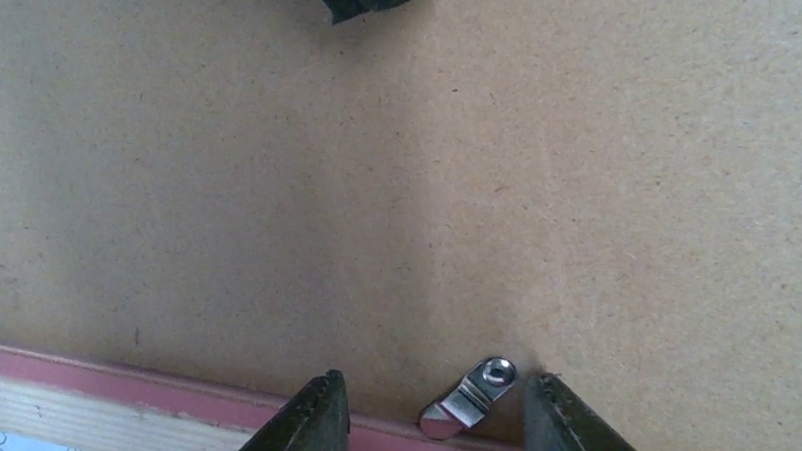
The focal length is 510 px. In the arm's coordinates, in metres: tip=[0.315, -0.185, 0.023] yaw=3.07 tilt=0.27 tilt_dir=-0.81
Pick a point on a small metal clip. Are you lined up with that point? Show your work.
Small metal clip: pixel (457, 411)
Going straight down, the gripper lands at: (436, 395)
Error right in the image ≈ 0.004 m
Error up in the image ≈ -0.004 m
Image right, in the arm's axes = (cos(yaw), sin(yaw)) = (cos(3.07), sin(3.07)) = (-0.997, 0.072)
Image up, in the arm's axes = (-sin(yaw), cos(yaw)) = (-0.072, -0.997)
Move = error right * image right + error up * image up = 0.004 * (-0.997, 0.072) + (-0.004) * (-0.072, -0.997) = (-0.004, 0.004) m
New position = tip + move = (0.315, -0.185) + (-0.004, 0.004) = (0.311, -0.181) m
Length of the move = sqrt((-0.004)^2 + 0.004^2) = 0.006 m
Lined up (within 0.02 m)? 0.006 < 0.02, so yes
